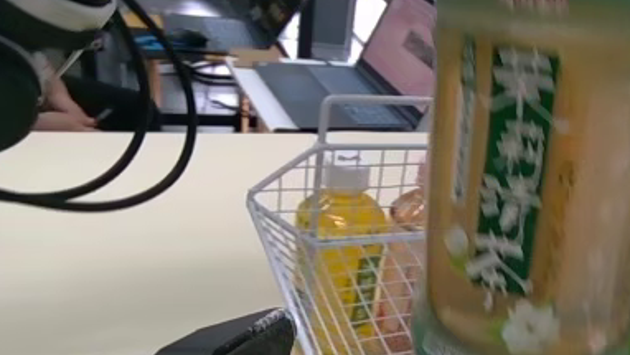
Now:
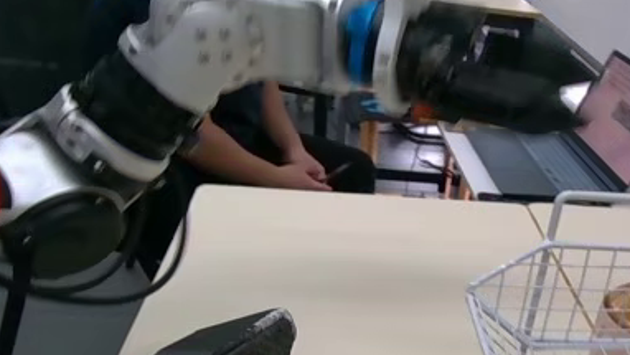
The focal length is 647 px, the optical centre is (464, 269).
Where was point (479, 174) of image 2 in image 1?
[273, 109]
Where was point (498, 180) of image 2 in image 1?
[294, 115]
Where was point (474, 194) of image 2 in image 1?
[269, 130]
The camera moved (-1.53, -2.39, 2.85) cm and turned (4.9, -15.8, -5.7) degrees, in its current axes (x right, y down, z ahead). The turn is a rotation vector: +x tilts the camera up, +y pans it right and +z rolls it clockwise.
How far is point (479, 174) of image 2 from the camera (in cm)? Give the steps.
In image 1: (273, 109)
Lens distortion: small
Corrected for the turn = (273, 109) rotated by (-4.9, 15.8, 5.7) degrees = (471, 163)
Parallax in y = 163 − 174 = -11 px
Pixels from centre = 163 − 269 = -106 px
Depth = (focal length × move down − pixels from centre × move ahead) / parallax = (647 × (-2.39) − (-106) × 2.85) / (-11) = (-1546.33 − (-302.1)) / (-11) = -1244.23 / (-11) = 113.1 cm
